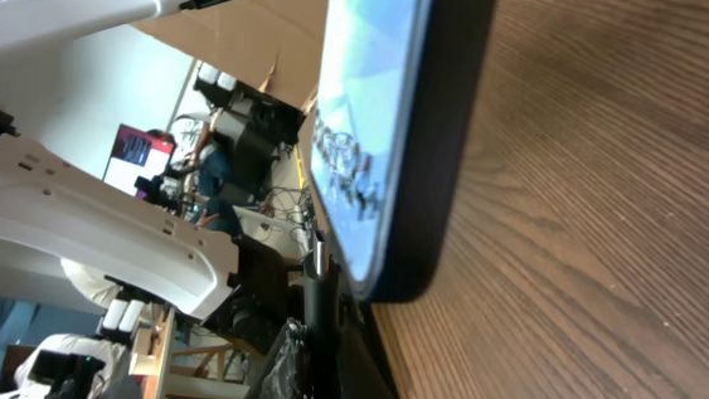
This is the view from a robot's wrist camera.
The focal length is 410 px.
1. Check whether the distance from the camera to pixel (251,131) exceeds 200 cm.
yep
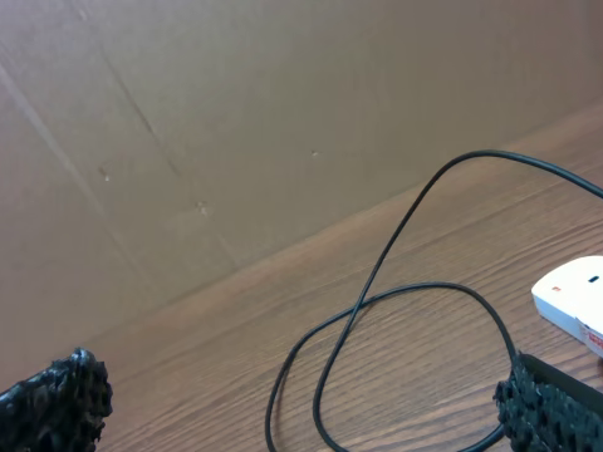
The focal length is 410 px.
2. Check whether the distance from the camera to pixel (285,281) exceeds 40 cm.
yep
